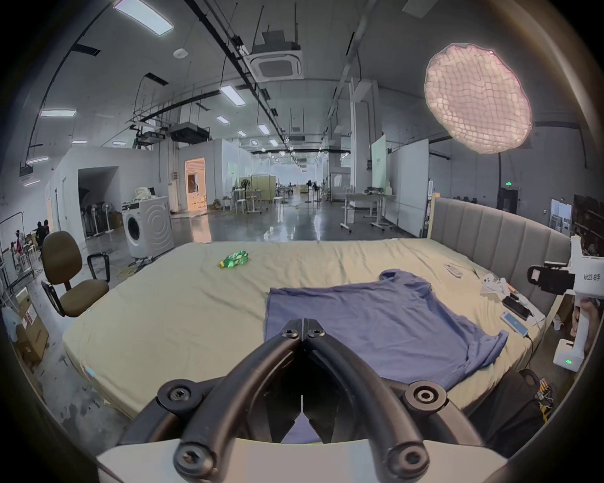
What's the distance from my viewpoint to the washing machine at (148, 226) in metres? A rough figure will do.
1.9 m.

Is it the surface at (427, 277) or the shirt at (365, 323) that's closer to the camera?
The shirt at (365, 323).

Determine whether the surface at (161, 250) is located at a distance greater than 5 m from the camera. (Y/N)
N.

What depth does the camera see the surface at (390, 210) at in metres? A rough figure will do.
4.0 m.

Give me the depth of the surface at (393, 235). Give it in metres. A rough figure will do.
3.2 m.

